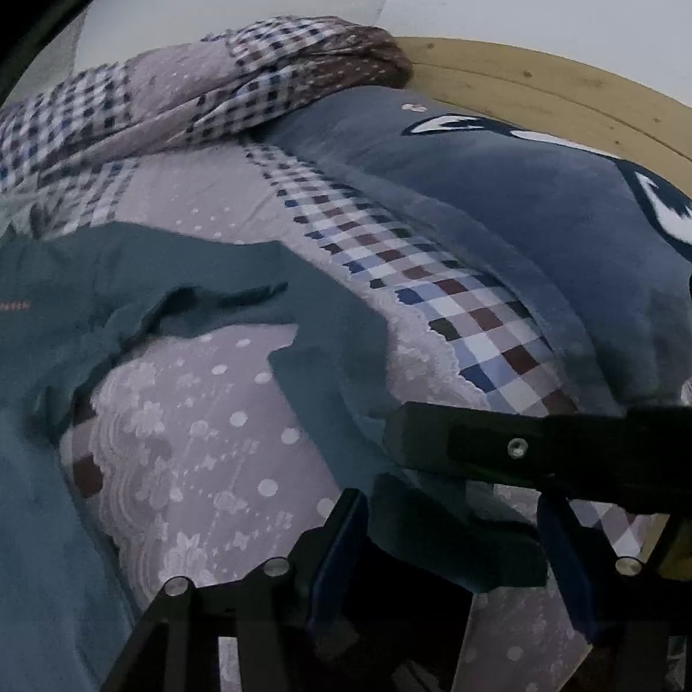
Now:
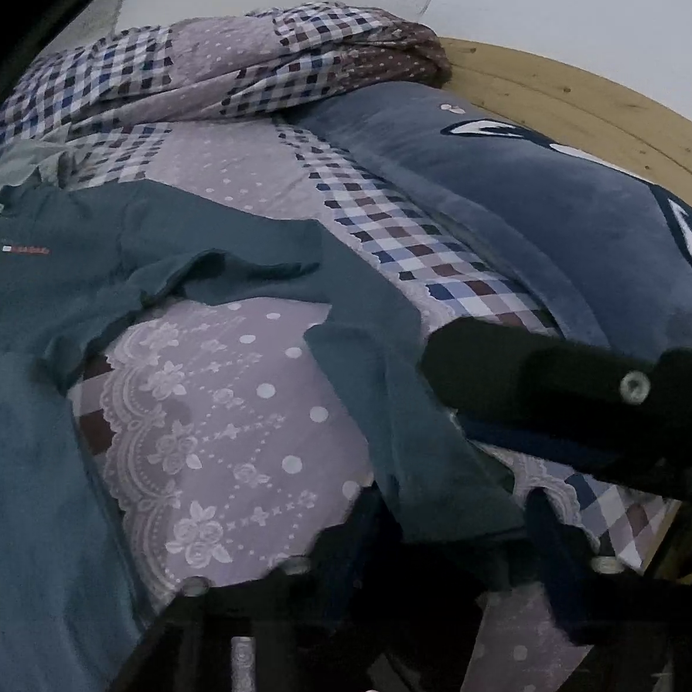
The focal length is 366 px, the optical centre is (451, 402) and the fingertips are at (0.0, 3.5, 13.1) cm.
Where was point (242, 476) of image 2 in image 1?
[222, 504]
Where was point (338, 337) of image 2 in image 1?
[302, 358]
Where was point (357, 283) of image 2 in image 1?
[328, 298]
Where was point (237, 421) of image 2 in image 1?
[213, 451]
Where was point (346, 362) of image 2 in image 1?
[311, 383]
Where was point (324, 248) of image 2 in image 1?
[290, 269]
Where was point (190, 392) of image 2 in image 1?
[169, 429]
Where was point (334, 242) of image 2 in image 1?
[298, 262]
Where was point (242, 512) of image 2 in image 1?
[224, 538]
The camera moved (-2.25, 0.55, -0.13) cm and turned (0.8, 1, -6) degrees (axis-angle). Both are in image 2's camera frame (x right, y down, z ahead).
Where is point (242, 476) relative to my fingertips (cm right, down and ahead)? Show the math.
Same point in image 1: (222, 504)
Lens distortion: too large to triangulate
Estimated depth ≈ 14.7 cm
Right of the camera ≈ -9.7 cm
Down from the camera ≈ 3.4 cm
From the fingertips = (right, down, depth) − fingertips = (-9.7, 3.4, 14.7) − (0.0, 3.5, 13.1) = (-9.7, -0.1, 1.6) cm
Between the fingers? no
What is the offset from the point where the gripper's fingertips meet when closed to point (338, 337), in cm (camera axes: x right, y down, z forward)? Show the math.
Same point in image 1: (302, 358)
Lens distortion: too large to triangulate
Estimated depth ≈ 20.5 cm
Right of the camera ≈ -6.6 cm
Down from the camera ≈ -3.8 cm
From the fingertips = (right, down, depth) − fingertips = (-6.6, -3.8, 20.5) − (0.0, 3.5, 13.1) = (-6.6, -7.3, 7.4) cm
Between the fingers? no
